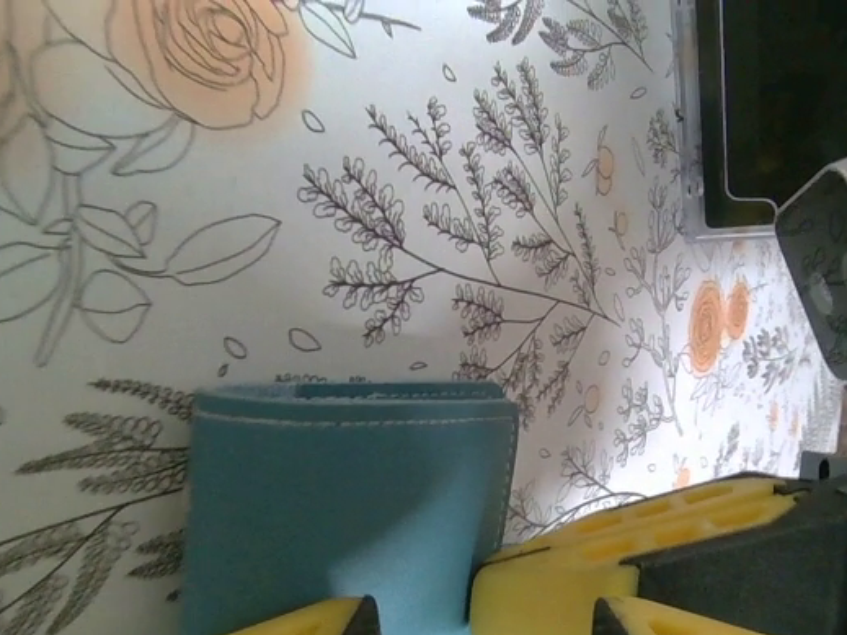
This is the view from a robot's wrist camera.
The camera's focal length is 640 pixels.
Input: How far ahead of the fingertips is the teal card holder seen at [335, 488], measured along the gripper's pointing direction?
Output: 1.1 cm.
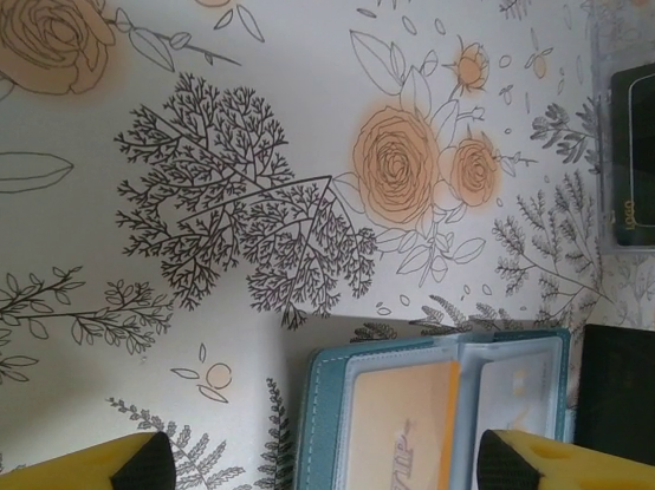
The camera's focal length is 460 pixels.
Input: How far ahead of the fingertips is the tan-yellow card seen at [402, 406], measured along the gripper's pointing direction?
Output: 4.9 cm.
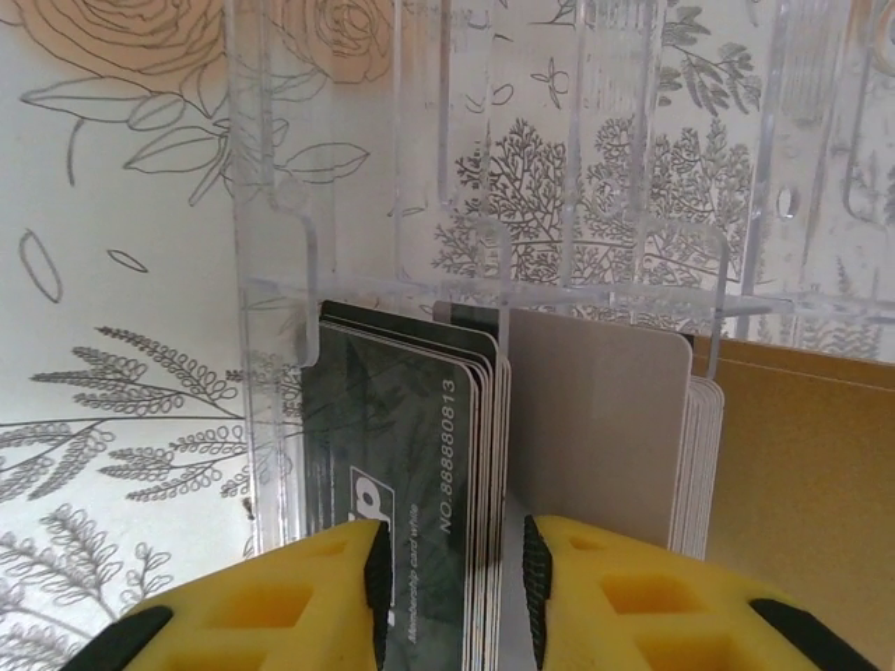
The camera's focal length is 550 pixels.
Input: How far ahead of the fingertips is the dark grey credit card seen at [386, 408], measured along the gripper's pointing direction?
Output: 1.6 cm.
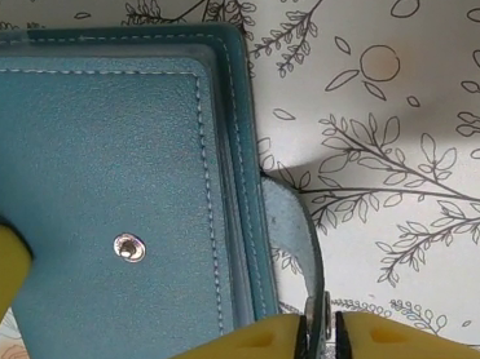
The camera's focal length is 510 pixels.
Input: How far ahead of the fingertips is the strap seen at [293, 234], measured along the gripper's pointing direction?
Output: 4.7 cm.
